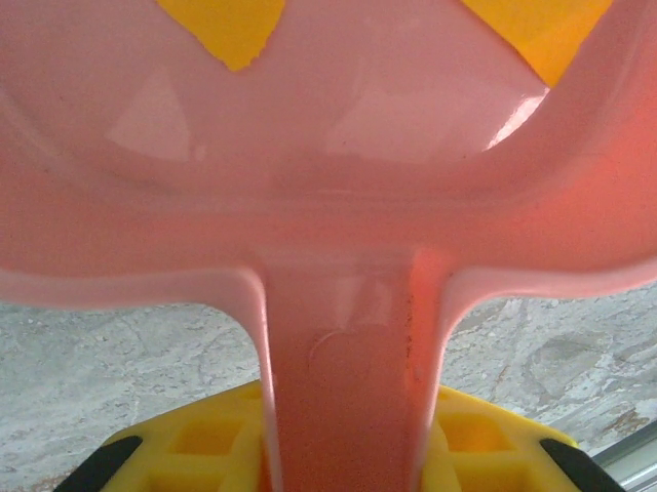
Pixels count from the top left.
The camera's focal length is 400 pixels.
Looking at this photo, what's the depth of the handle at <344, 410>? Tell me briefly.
Around 2.4 in.

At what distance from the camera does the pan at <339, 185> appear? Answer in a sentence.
That's 3.3 in.

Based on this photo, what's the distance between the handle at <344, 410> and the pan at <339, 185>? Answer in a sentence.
I get 1.8 in.

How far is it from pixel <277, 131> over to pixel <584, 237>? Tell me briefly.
Around 2.4 in.

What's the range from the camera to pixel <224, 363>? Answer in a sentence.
Its depth is about 5.3 in.

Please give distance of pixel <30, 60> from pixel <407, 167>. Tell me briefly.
Estimated: 3.0 in.

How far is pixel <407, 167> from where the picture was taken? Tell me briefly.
Maybe 3.4 in.

